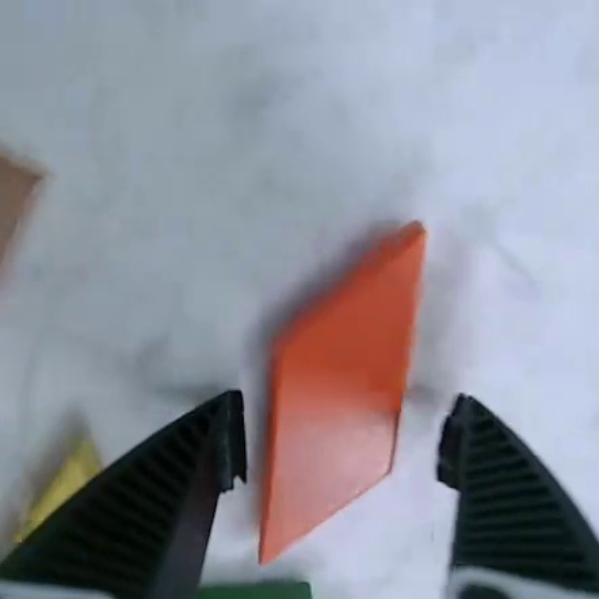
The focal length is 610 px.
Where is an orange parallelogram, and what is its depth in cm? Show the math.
Position in the image: (340, 393)
Edge pixels: (268, 383), (401, 402)
Apparent size = sqrt((401 - 268)^2 + (402 - 383)^2) = 134 px
True size ≈ 2.6 cm
Distance = focal length * true size / apparent size = 610 * 2.6 / 134 = 11.8 cm
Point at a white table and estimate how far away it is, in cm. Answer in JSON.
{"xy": [504, 136], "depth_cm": 10.8}
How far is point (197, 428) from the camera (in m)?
0.112
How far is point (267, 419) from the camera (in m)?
0.124
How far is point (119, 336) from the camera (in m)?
0.118
